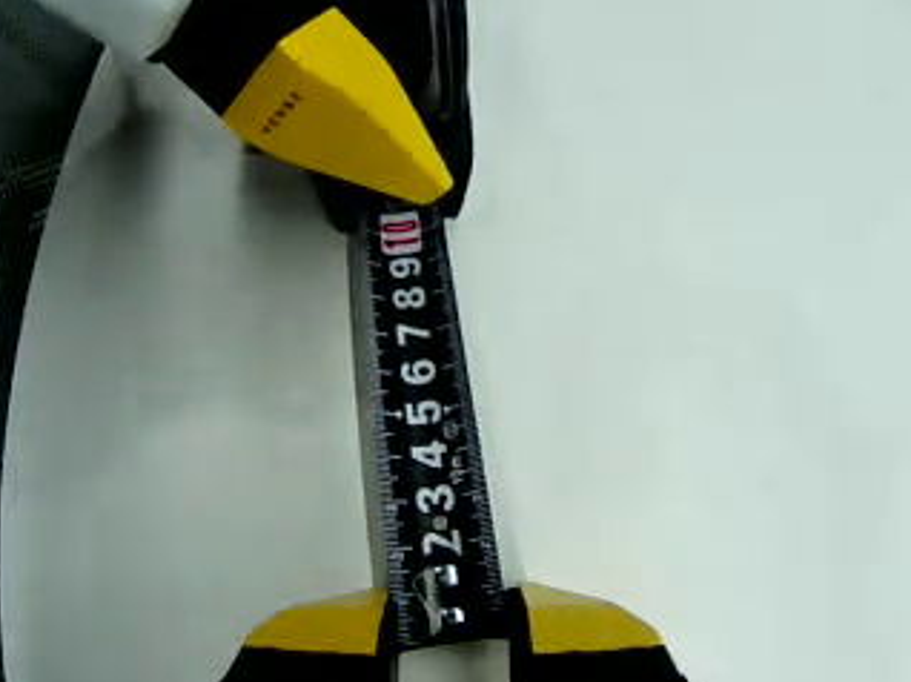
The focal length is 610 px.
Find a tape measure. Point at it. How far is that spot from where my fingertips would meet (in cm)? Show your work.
Where the fingertips would meet: at (454, 584), depth ≈ 12.5 cm
Tape measure: at (428, 482), depth ≈ 12.4 cm
Ahead = object depth - fingertip depth = 12.4 - 12.5 = -0.1 cm
Right of the fingertips ≈ -0.6 cm
Down from the fingertips ≈ -2.5 cm
Distance = √(ahead² + right² + down²) = √((-0.1)² + (-0.6)² + (-2.5)²) = 2.6 cm
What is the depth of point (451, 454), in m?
0.127
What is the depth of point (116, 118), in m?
0.206
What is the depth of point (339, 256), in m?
0.170
